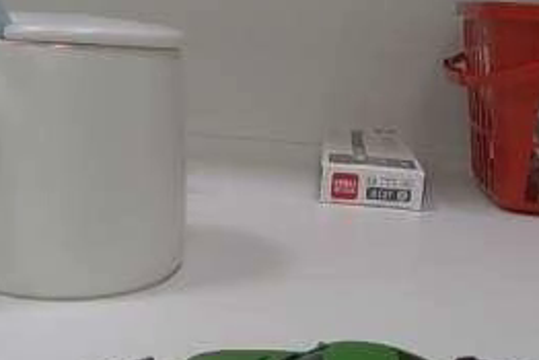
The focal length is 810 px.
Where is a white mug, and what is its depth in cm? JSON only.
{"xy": [68, 108], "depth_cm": 26.7}
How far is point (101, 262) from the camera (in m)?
0.284
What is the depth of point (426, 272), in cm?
34.6
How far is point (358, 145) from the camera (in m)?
0.510
